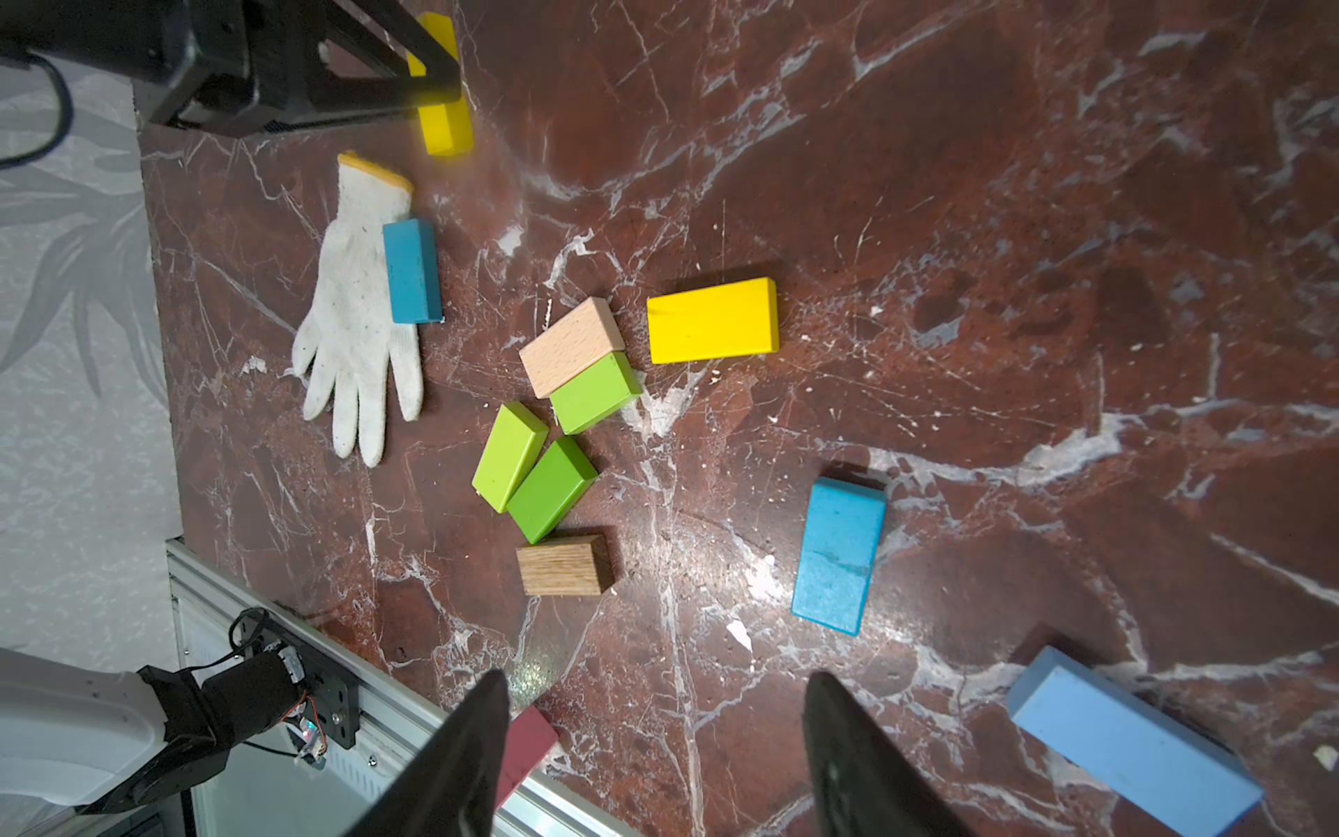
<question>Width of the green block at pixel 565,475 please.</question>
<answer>Just about 3.2 centimeters.</answer>
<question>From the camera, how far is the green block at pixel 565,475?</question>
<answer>About 26.9 centimeters from the camera.</answer>
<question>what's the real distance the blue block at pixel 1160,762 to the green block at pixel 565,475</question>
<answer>I'd say 26.3 centimeters.</answer>
